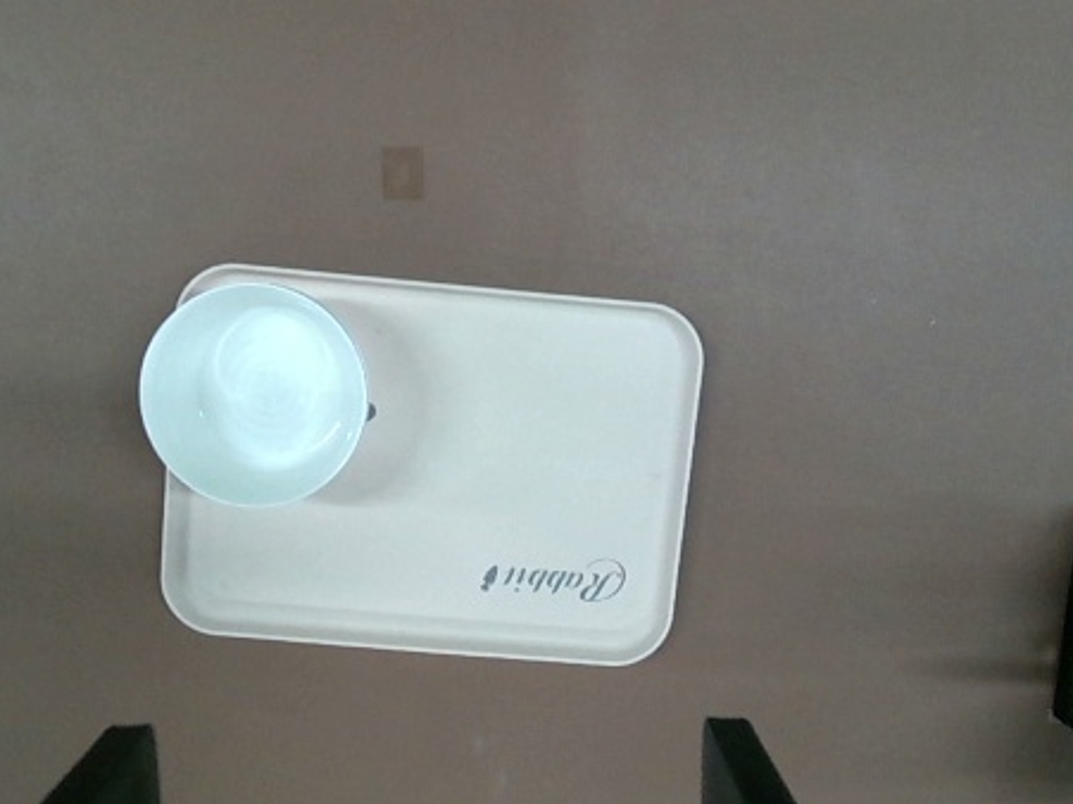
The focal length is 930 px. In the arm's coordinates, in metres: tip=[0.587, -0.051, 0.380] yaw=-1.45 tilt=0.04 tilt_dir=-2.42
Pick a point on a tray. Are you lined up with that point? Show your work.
Tray: pixel (510, 431)
Spot straight below the gripper: (459, 414)
Error right in the picture ≈ 0.030 m
Error up in the picture ≈ -0.012 m
Picture right, in the arm's axes = (cos(yaw), sin(yaw)) = (cos(-1.45), sin(-1.45)) = (0.121, -0.993)
Picture up, in the arm's axes = (-sin(yaw), cos(yaw)) = (0.993, 0.121)
Move = error right × picture right + error up × picture up = 0.030 × (0.121, -0.993) + (-0.012) × (0.993, 0.121) = (-0.008, -0.031) m
New position = tip + move = (0.587, -0.051) + (-0.008, -0.031) = (0.579, -0.082) m
Distance to move = √((-0.008)² + (-0.031)²) = 0.032 m
Lined up (within 0.02 m)? 0.032 ≥ 0.02, so no
